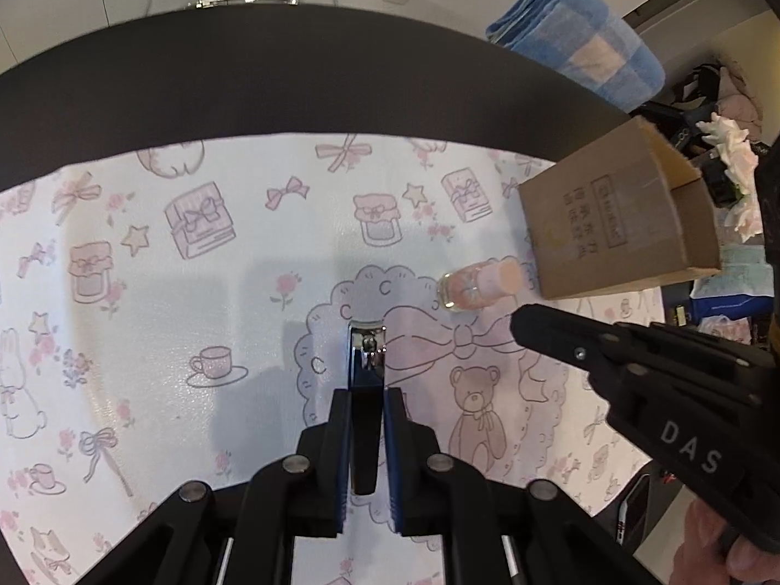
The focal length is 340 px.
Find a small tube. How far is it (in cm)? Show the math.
Location: (476, 286)
Opposite edges: (473, 264), (488, 305)
Size in pixels = √((488 - 473)² + (305 - 264)²) = 44 px
Physical size ≈ 2.6 cm
Depth = focal length · physical size / size in pixels = 340 · 2.6 / 44 = 20.1 cm
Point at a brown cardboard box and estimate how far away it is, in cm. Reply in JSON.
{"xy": [619, 216], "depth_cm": 17.3}
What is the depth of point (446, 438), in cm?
22.1
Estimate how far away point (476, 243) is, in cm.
24.5
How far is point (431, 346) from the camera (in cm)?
22.4
